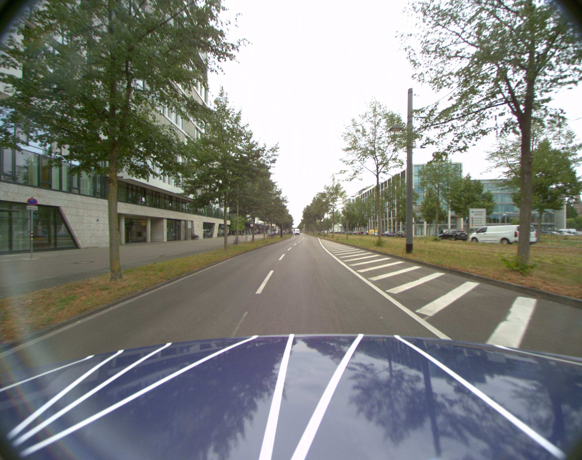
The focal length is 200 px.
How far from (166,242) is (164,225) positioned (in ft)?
11.5

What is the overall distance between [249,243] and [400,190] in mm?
25696

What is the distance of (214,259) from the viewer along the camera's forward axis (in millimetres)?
11648

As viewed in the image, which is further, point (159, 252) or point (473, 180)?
point (473, 180)

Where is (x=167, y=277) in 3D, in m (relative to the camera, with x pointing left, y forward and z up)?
(4.32, 7.09, -1.58)

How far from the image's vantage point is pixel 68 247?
1704cm

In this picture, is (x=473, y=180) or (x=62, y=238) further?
(x=473, y=180)

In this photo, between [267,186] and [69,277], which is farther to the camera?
[267,186]

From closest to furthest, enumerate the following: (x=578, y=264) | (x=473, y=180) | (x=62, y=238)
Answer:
(x=578, y=264) < (x=62, y=238) < (x=473, y=180)

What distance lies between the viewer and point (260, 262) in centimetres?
1091

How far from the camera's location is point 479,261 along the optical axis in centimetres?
938

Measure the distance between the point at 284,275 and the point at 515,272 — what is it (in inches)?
273

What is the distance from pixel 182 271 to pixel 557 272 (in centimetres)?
1323

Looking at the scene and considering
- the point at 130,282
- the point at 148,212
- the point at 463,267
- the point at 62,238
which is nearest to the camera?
the point at 130,282

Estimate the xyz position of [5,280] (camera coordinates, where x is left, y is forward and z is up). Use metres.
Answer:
(10.48, 7.47, -1.76)

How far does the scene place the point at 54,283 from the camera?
22.8ft

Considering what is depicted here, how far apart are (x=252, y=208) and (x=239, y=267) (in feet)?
45.2

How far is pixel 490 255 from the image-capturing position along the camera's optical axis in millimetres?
10936

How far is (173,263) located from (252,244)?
12523 mm

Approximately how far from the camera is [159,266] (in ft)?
30.6

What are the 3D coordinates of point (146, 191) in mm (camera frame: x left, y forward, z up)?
(19635, 27615, 5430)

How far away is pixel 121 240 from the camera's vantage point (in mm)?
22636

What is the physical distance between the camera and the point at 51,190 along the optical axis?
15.6 m
